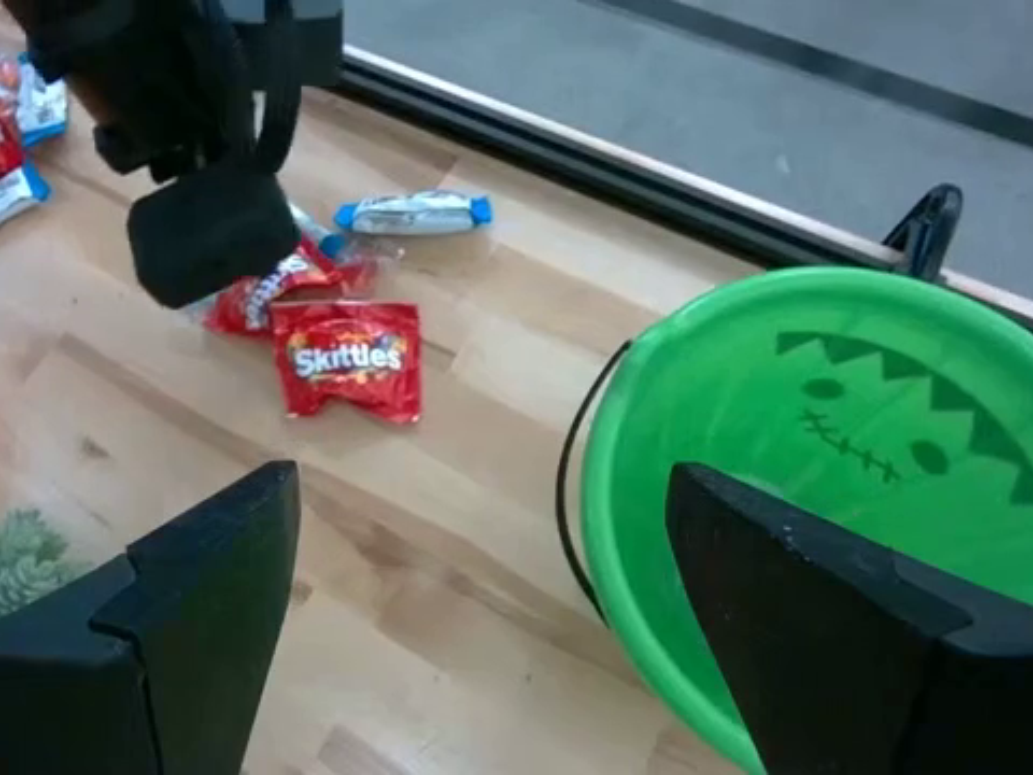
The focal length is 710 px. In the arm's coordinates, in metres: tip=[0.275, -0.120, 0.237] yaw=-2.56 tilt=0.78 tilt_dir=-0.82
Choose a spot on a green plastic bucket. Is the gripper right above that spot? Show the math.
Green plastic bucket: at (829, 476)
Going straight down, the gripper lands at: (541, 623)
Error right in the image ≈ 0.137 m
Error up in the image ≈ 0.062 m
Image right, in the arm's axes = (cos(yaw), sin(yaw)) = (cos(-2.56), sin(-2.56)) = (-0.836, -0.549)
Image up, in the arm's axes = (-sin(yaw), cos(yaw)) = (0.549, -0.836)
Move = error right × image right + error up × image up = 0.137 × (-0.836, -0.549) + 0.062 × (0.549, -0.836) = (-0.080, -0.127) m
Target = tip + move = (0.275, -0.120) + (-0.080, -0.127) = (0.195, -0.247) m
Distance to move = √((-0.080)² + (-0.127)²) = 0.150 m
Lined up (within 0.02 m)? 0.150 ≥ 0.02, so no
